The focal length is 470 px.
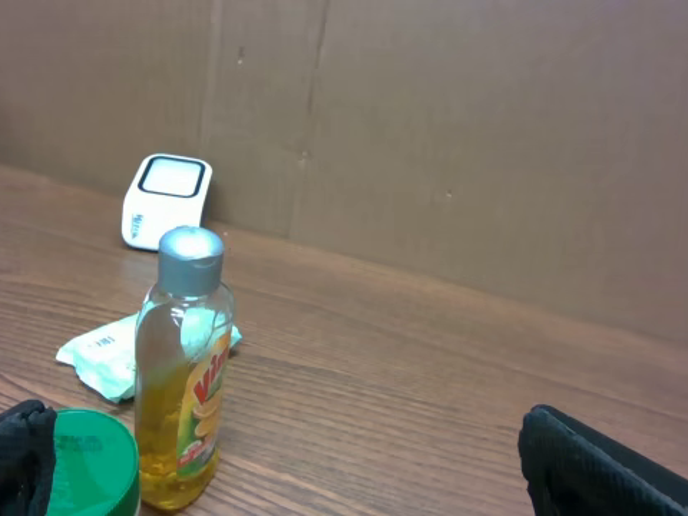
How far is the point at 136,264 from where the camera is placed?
502 millimetres

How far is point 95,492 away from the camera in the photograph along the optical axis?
17.6 centimetres

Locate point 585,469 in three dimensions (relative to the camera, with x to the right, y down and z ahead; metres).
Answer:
(0.038, 0.034, 0.078)

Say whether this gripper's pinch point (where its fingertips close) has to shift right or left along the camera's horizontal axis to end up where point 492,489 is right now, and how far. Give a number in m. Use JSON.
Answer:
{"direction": "right", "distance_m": 0.111}

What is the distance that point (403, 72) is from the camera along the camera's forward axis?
1.812ft

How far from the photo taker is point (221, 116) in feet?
2.006

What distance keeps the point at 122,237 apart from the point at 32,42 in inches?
13.47

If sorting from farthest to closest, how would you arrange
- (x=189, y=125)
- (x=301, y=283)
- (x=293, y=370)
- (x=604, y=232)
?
(x=189, y=125) > (x=604, y=232) > (x=301, y=283) > (x=293, y=370)

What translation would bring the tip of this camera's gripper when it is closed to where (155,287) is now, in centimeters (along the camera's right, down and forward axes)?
(-8.4, -2.0, 12.8)

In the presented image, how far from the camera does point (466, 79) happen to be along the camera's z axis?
21.43 inches

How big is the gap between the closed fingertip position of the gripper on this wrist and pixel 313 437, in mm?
261

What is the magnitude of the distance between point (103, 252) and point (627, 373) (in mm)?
585

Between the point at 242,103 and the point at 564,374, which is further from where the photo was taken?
the point at 242,103

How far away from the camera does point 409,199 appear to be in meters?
0.608

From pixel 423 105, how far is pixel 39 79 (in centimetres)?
55.7

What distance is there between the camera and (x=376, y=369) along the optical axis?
0.426 m

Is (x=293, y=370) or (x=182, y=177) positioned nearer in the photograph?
(x=293, y=370)

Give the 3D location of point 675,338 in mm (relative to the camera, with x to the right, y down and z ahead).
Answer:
(407, 100, 613)

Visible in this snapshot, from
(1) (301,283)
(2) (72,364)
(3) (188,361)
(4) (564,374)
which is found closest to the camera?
(3) (188,361)

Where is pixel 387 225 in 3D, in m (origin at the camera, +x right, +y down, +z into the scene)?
(0.056, -0.043, 0.626)

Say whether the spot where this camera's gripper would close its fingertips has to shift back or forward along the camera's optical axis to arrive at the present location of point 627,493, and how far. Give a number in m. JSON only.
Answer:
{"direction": "back", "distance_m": 0.025}

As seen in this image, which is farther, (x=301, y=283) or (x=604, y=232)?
(x=604, y=232)

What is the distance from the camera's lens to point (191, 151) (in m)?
0.638

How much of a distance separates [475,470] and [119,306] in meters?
0.336

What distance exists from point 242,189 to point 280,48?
0.631 ft

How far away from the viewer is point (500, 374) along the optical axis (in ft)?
1.523

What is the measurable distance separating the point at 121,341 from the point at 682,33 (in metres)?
0.607
